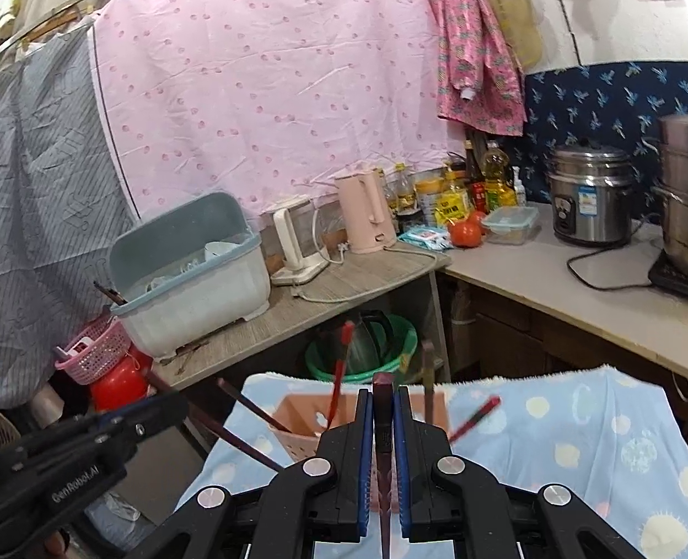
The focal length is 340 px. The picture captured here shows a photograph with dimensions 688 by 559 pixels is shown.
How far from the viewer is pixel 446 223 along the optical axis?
41.18 inches

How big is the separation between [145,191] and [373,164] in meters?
0.746

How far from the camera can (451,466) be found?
0.069m

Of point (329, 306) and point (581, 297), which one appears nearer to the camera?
point (581, 297)

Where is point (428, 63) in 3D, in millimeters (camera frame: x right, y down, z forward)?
(293, -846, 1101)

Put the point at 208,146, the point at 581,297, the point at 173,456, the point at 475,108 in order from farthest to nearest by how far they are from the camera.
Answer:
the point at 475,108 → the point at 208,146 → the point at 173,456 → the point at 581,297

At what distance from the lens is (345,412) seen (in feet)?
1.201

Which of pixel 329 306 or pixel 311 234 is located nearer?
pixel 329 306

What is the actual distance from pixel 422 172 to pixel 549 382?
97.5 centimetres

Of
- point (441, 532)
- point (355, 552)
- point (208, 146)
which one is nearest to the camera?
point (441, 532)

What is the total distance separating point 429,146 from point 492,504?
1328 millimetres

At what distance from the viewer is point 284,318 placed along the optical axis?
0.785 m

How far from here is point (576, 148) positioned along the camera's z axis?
0.699 meters

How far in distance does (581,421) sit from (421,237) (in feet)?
2.436

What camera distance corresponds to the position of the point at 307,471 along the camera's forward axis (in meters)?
0.073

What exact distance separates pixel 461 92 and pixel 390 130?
0.288 m

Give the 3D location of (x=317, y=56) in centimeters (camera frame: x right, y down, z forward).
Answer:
(-10.7, -73.1, 94.7)

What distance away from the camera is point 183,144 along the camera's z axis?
86.5cm

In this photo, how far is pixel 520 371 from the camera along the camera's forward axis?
905mm

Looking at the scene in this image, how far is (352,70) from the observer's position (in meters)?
1.011

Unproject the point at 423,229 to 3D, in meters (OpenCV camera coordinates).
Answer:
(0.253, -0.165, 1.075)

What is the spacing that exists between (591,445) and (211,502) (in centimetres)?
44.3
